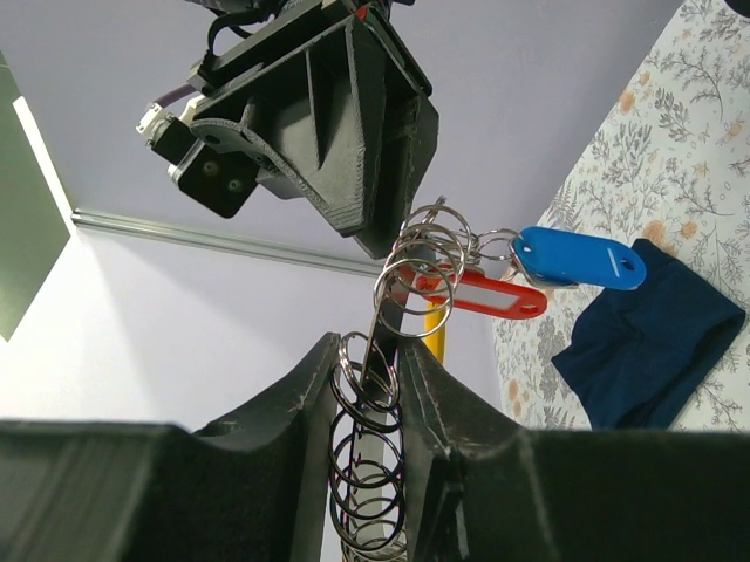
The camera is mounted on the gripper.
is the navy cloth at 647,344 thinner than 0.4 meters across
yes

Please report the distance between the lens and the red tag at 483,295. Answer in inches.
It's 6 inches away.

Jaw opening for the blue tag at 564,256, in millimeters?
It's about 17 millimeters across.

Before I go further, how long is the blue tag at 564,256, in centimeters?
Around 5 centimeters long.

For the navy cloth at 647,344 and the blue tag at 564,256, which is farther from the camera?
The navy cloth is farther.

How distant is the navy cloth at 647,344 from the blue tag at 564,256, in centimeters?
Somewhere around 42 centimeters.

